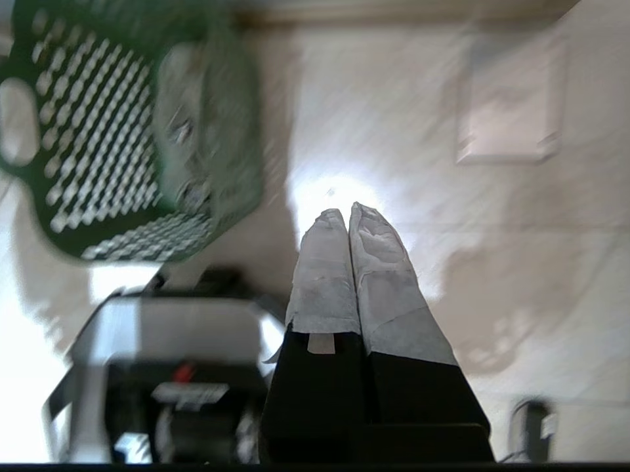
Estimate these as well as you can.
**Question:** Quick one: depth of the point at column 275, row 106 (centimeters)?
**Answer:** 81.8cm.

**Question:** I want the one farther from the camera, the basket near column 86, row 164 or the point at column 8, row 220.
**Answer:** The point at column 8, row 220.

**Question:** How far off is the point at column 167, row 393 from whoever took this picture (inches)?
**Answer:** 27.3in.

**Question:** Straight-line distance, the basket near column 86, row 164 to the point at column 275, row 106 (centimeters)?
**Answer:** 35.3cm.

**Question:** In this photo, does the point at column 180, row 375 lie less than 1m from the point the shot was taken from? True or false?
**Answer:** True.

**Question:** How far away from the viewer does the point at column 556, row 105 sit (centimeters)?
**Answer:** 72.0cm.

